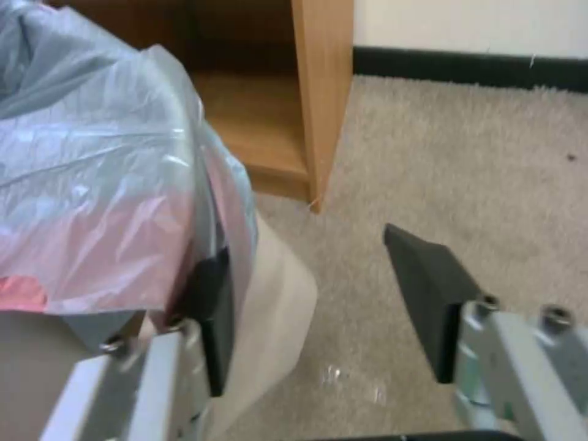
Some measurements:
**Question:** the camera and the spot at (545,154) less than 0.3 m apart? (yes/no)
**Answer:** No.

**Question:** Give a pixel on the carpet, and its distance along the optical axis in m.
**Answer:** (478,165), 0.49 m

